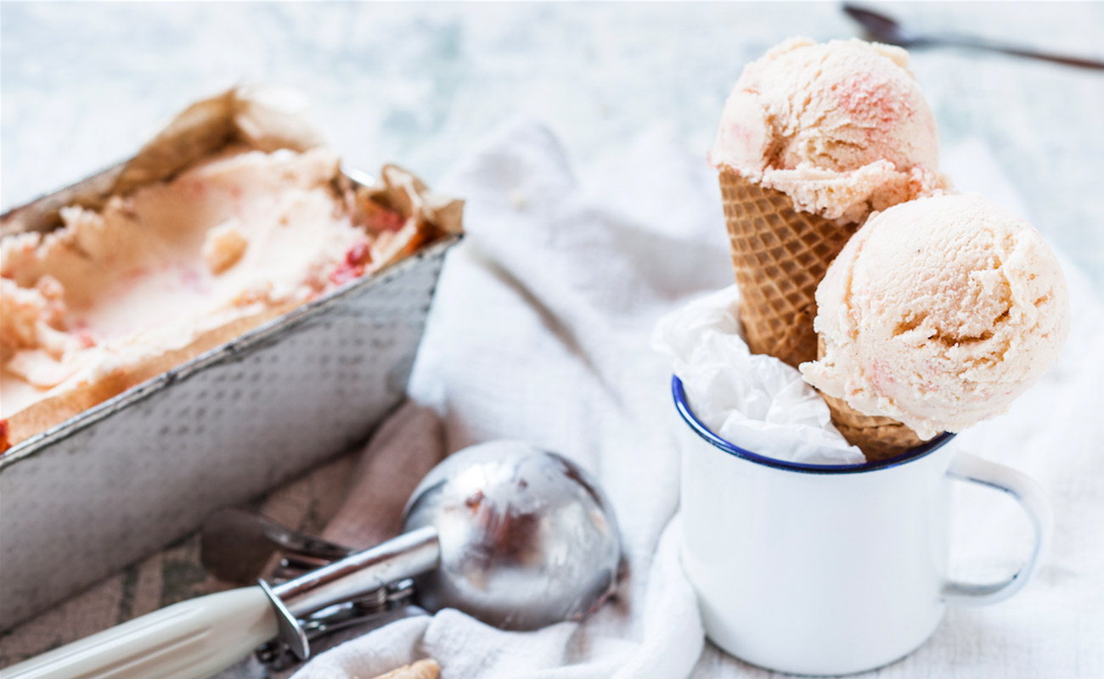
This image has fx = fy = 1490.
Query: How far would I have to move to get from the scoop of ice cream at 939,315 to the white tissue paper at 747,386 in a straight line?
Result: 69 mm.
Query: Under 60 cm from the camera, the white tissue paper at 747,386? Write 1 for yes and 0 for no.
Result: 1
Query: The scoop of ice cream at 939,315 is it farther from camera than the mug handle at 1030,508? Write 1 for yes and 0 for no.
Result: 0
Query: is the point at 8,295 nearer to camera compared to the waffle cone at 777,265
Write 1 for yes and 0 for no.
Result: 0
